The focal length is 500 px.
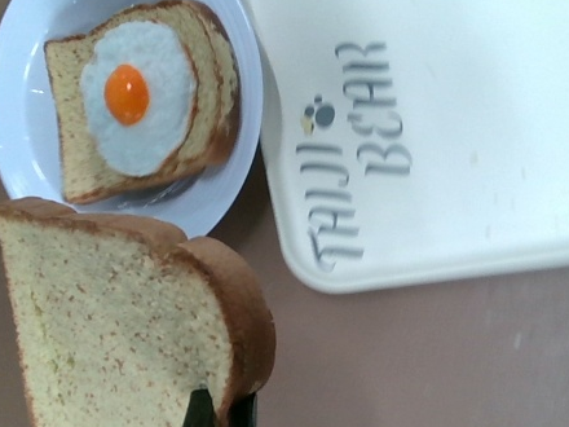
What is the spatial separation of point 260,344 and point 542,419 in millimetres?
218

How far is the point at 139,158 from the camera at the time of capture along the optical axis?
0.314 meters

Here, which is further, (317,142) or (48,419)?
(317,142)

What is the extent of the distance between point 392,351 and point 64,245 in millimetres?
211

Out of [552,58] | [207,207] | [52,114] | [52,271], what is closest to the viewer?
[52,271]

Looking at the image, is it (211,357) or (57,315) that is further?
(57,315)

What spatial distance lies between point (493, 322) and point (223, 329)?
0.204m

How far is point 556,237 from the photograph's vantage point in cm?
27.4

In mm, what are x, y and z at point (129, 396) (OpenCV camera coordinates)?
(-55, 65, 172)

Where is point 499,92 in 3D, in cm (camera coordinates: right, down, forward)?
(11.7, -6.6, 28.1)

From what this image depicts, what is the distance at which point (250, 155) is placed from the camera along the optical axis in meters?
0.301

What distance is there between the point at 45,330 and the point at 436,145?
0.225 metres

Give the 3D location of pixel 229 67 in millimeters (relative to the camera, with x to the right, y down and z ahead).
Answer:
(-32, -85, 294)

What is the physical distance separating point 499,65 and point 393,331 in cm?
16.4

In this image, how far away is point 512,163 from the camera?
11.04 inches

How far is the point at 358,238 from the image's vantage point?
0.310 metres

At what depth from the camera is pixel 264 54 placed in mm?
326

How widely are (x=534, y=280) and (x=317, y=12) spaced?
201 millimetres

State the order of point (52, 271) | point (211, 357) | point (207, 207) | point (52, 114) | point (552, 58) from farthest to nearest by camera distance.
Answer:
1. point (52, 114)
2. point (207, 207)
3. point (552, 58)
4. point (52, 271)
5. point (211, 357)

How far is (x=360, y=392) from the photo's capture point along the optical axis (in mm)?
319

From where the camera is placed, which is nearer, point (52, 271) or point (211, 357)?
point (211, 357)

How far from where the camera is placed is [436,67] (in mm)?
291

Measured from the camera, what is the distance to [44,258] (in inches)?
7.33
